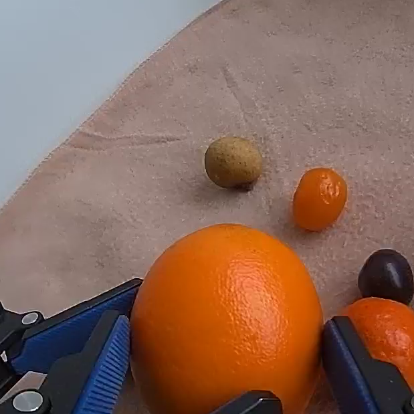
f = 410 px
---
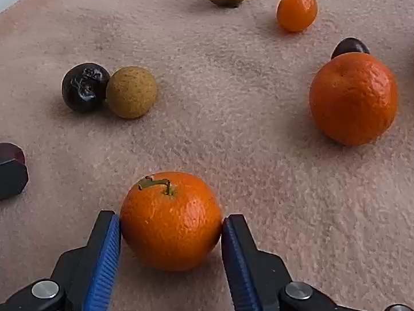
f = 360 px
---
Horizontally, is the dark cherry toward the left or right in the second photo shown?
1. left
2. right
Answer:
1. left
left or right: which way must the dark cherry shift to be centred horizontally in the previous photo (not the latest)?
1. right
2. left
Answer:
2. left
